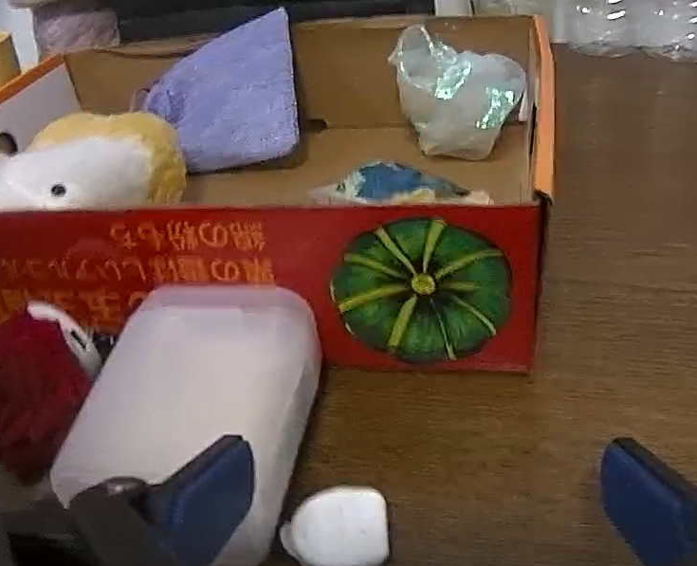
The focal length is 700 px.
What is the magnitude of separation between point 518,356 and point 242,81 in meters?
0.250

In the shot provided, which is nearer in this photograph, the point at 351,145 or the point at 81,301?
the point at 81,301

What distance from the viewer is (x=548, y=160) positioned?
221mm

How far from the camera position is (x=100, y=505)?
0.088 metres

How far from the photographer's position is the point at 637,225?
318 mm

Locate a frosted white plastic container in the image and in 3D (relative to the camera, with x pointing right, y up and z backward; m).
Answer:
[201, 405], at (-0.043, -0.035, -0.199)

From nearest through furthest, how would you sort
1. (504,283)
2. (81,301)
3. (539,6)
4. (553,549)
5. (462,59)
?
(553,549) < (504,283) < (81,301) < (462,59) < (539,6)

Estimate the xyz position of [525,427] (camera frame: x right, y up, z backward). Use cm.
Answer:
(5.8, -4.8, -22.6)

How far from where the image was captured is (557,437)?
0.720ft

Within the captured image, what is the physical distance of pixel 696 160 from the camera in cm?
36.7

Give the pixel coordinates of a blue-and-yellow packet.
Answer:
(395, 184)

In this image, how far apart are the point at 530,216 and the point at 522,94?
190 mm

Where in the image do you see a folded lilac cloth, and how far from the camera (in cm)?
(239,97), 40.2 cm

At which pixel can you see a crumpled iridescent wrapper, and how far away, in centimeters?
(455,92), 35.5 centimeters

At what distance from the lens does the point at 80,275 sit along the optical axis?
260 mm

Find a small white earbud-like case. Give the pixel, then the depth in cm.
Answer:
(339,535), 18.6 cm

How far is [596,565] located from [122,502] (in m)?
0.142

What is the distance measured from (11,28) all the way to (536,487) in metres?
0.803

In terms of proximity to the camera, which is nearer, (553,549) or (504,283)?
(553,549)

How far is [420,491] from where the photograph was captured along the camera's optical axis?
0.211 meters

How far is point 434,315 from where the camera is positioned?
234mm

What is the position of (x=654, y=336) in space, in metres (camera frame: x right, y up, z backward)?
(0.117, -0.021, -0.253)
